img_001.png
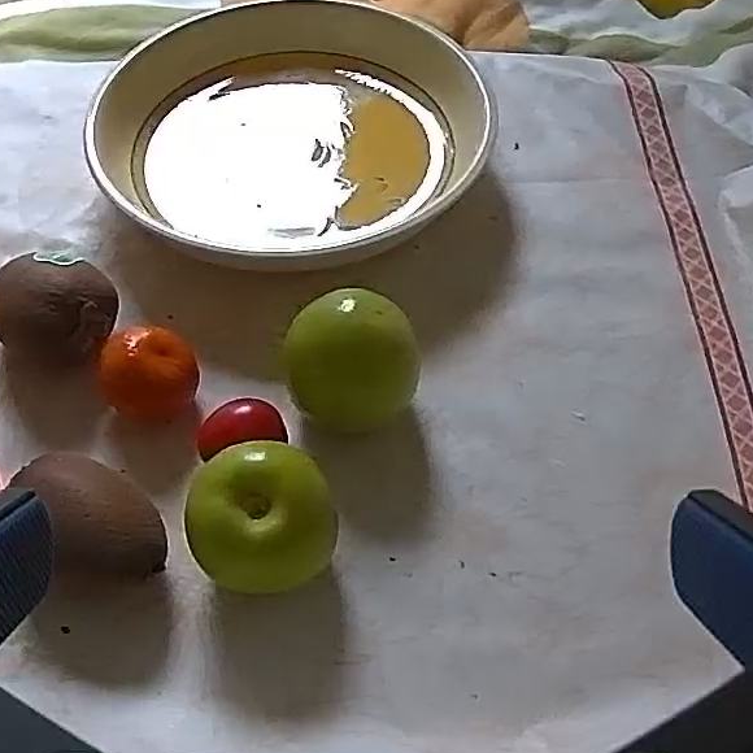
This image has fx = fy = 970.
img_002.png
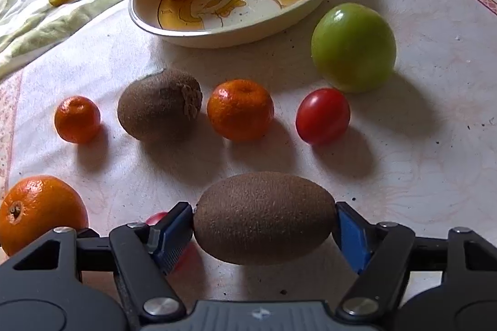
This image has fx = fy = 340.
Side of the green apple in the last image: right.
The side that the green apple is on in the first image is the left.
